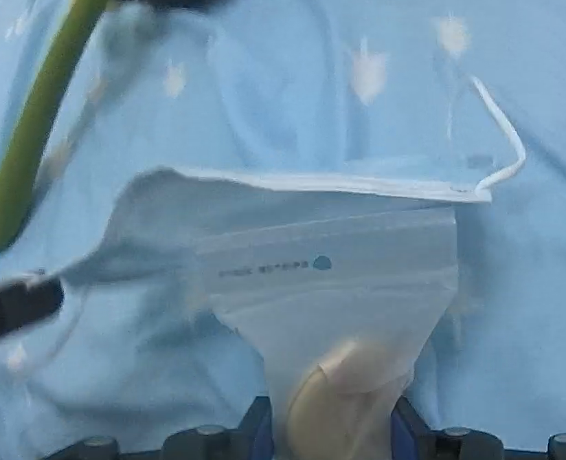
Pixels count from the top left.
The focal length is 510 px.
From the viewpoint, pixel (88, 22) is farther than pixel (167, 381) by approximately 3.3 inches.
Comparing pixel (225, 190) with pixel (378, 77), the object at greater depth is pixel (378, 77).
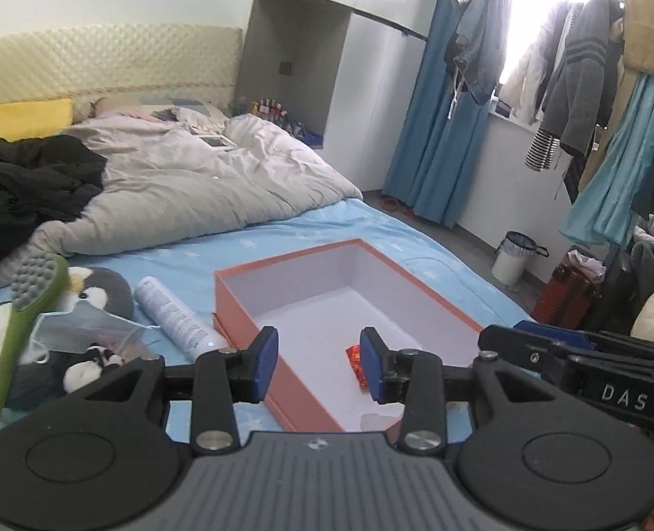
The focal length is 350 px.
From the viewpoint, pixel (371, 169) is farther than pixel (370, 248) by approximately 70.7 inches.
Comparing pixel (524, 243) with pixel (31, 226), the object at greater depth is pixel (524, 243).
